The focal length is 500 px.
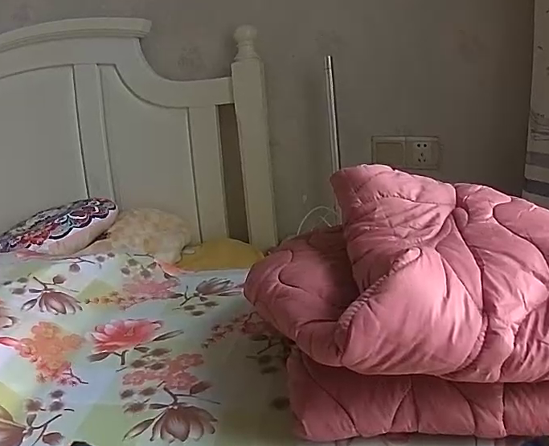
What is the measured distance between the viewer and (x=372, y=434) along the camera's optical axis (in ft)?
0.924

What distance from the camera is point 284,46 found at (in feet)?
3.972

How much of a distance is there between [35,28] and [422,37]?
3.431ft

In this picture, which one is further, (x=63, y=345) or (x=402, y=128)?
(x=402, y=128)

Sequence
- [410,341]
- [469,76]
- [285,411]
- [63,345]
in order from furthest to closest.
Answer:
1. [469,76]
2. [63,345]
3. [285,411]
4. [410,341]

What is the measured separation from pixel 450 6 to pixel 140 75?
2.655 ft

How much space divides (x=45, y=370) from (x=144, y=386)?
11.1 cm

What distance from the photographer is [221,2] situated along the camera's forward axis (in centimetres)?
120.0

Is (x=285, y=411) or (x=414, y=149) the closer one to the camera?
(x=285, y=411)

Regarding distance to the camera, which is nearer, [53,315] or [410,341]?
[410,341]

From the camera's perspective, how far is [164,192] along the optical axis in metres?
1.302

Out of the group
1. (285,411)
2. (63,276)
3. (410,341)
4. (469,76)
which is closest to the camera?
(410,341)

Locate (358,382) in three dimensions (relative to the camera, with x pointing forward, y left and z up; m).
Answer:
(0.283, -0.050, -0.094)

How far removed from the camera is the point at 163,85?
123.8 centimetres

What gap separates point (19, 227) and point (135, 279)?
2.355 ft

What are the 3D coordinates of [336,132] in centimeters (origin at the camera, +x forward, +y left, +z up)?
(118.6, -14.6, 22.2)

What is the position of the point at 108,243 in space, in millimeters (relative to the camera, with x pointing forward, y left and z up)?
(1077, 373, -37)

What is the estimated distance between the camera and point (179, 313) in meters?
0.527

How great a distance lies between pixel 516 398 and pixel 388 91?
3.452ft

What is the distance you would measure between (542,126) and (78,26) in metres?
1.179

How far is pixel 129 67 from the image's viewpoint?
123.5 cm

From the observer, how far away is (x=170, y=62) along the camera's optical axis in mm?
1252

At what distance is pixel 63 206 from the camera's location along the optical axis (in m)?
1.174
